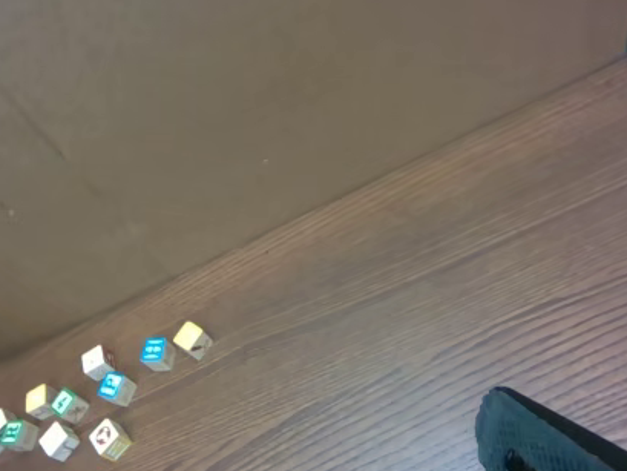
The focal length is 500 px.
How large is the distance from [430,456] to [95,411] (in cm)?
40.6

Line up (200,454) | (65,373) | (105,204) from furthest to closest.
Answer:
(65,373)
(105,204)
(200,454)

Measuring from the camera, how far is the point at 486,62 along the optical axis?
0.620 metres

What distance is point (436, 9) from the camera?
0.549m

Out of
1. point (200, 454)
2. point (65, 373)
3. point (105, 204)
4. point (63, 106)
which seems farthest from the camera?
point (65, 373)

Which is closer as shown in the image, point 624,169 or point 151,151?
point 151,151

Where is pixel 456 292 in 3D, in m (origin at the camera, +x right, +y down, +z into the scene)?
(0.150, 0.061, 0.564)

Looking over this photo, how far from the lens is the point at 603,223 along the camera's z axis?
564mm

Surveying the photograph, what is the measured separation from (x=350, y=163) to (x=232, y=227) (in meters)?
0.179

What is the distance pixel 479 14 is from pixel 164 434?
0.590m

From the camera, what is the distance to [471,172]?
2.156ft

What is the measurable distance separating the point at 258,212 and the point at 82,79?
28.5 centimetres

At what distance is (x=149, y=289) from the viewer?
0.707 metres

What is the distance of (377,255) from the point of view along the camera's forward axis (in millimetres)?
623

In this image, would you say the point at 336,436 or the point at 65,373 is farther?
the point at 65,373

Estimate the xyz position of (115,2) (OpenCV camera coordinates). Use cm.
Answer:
(-18.1, -21.5, 43.1)

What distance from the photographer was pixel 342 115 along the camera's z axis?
607 mm

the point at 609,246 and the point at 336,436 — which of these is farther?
the point at 609,246

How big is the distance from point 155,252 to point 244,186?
157 millimetres

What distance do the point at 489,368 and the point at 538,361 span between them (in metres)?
0.043

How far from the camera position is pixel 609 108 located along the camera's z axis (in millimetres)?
652

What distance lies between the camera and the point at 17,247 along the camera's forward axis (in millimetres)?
584

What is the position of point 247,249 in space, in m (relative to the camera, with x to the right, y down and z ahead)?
(-0.095, 0.019, 0.698)
